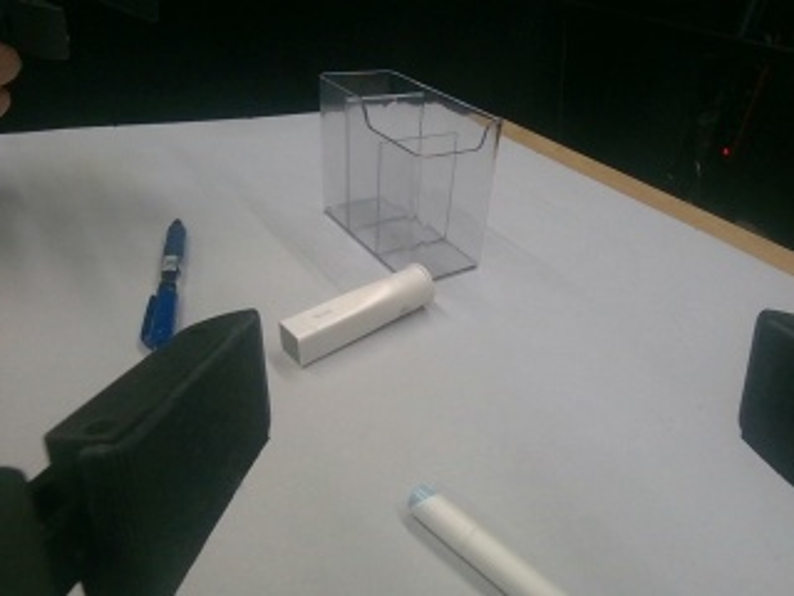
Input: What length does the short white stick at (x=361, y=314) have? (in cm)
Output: ~9 centimeters
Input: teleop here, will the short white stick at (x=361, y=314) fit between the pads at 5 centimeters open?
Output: yes
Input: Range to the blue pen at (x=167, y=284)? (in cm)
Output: ~30 centimeters
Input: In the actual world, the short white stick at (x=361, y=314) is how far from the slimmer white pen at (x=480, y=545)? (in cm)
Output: ~14 centimeters
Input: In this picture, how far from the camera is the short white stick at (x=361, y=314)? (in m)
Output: ~0.28 meters
